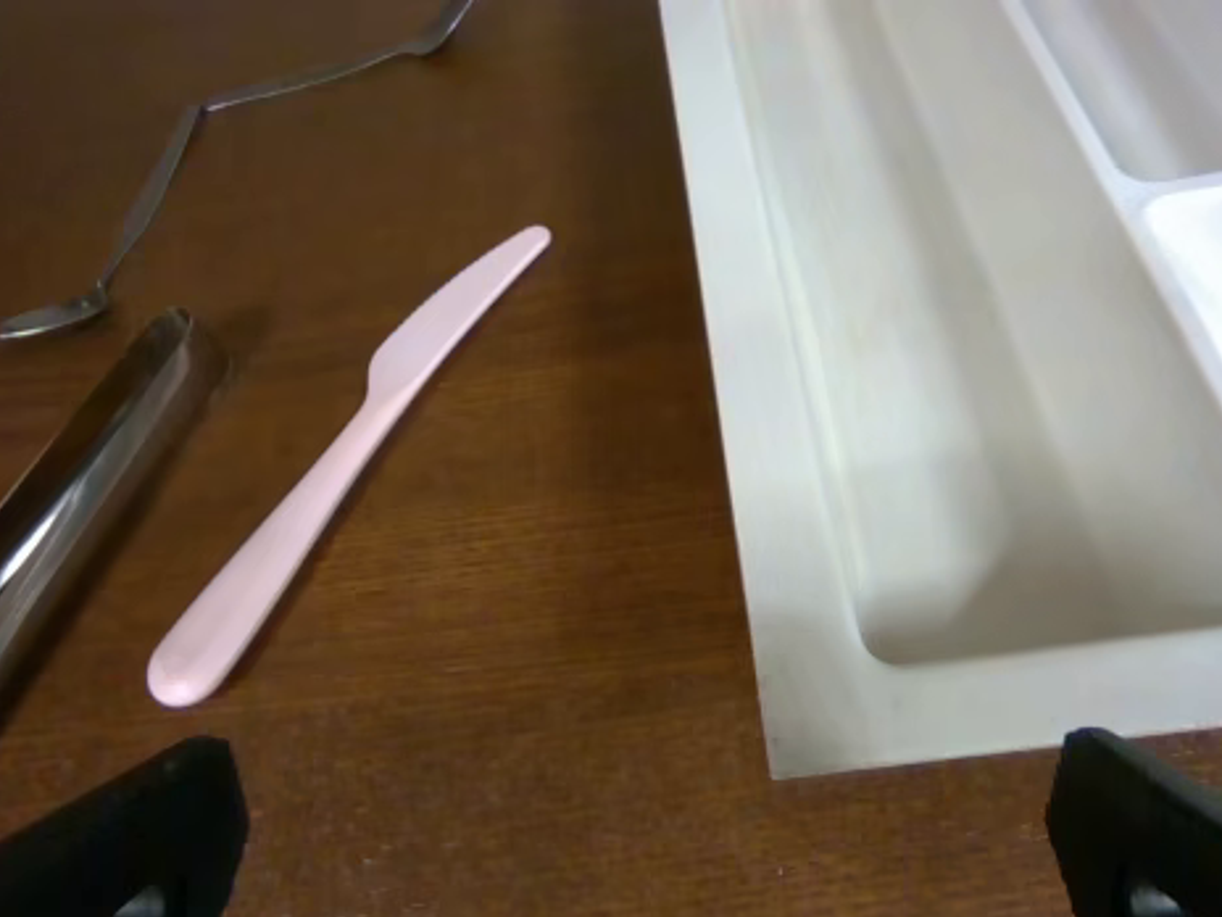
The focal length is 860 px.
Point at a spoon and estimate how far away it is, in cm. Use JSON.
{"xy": [75, 312], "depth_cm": 29.6}
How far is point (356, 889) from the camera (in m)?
0.185
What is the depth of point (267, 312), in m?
0.284
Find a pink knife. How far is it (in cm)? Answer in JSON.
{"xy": [214, 631], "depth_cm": 21.8}
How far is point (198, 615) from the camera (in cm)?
22.2
